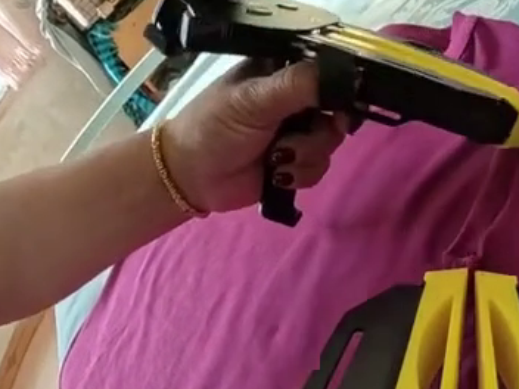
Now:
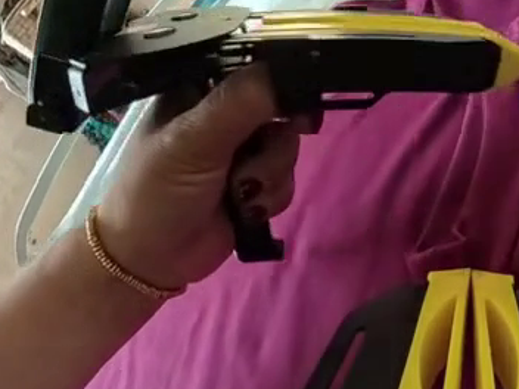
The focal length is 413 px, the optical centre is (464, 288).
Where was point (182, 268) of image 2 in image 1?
moved
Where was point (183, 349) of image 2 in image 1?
[200, 324]
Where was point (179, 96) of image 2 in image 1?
moved
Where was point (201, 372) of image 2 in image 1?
[215, 347]
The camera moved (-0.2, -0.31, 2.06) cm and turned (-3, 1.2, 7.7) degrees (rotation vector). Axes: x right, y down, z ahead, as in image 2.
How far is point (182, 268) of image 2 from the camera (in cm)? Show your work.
In image 1: it moved, so can't triangulate
Estimated depth ~ 15.2 cm
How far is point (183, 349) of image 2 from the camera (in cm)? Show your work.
In image 1: (200, 324)
Lens distortion: too large to triangulate
Estimated depth ~ 24.0 cm
